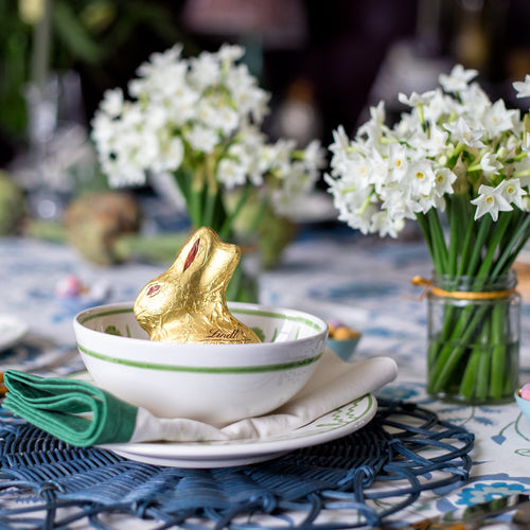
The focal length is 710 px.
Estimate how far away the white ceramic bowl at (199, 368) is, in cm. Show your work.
Endpoints: (77, 348), (325, 348)
Real size ≈ 15.2 cm
Apparent size = 325 - 77 = 248 px
Depth = focal length * real size / apparent size = 710 * 15.2 / 248 = 43.5 cm
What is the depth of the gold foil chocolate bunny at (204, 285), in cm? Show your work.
Endpoints: (142, 328), (251, 329)
Real size ≈ 7.4 cm
Apparent size = sqrt((251 - 142)^2 + (329 - 328)^2) = 109 px
Depth = focal length * real size / apparent size = 710 * 7.4 / 109 = 48.2 cm
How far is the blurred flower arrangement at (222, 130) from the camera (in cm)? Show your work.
Endpoints: (152, 54), (279, 210)
Real size ≈ 23.5 cm
Apparent size = sqrt((279 - 152)^2 + (210 - 54)^2) = 201 px
Depth = focal length * real size / apparent size = 710 * 23.5 / 201 = 83.0 cm
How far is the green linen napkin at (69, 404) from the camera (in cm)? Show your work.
Endpoints: (4, 375), (130, 439)
Real size ≈ 8.7 cm
Apparent size = sqrt((130 - 4)^2 + (439 - 375)^2) = 141 px
Depth = focal length * real size / apparent size = 710 * 8.7 / 141 = 43.8 cm
